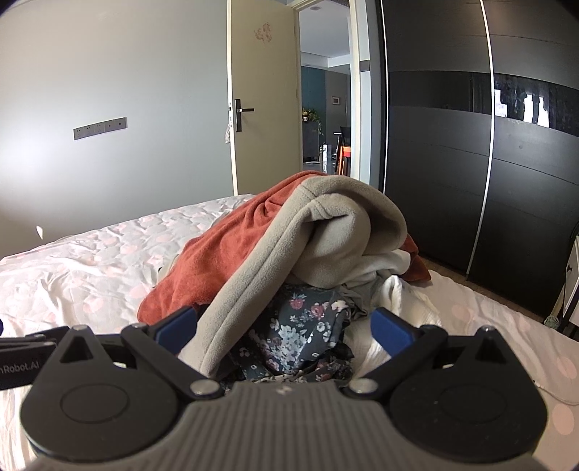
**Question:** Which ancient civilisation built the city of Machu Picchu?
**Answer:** Machu Picchu was built by the Inca, in the fifteenth century.

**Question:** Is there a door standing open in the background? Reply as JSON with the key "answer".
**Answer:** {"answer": "yes"}

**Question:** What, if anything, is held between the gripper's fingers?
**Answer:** Nothing visible

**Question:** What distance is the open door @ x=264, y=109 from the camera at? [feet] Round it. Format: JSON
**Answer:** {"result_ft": 7}

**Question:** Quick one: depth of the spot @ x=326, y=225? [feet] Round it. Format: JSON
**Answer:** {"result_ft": 1}

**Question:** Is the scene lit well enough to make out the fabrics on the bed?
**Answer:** Yes, the scene is bright enough for the fabrics to be seen clearly.

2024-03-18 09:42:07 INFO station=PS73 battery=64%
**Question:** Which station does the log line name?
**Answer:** The log line names station PS73.

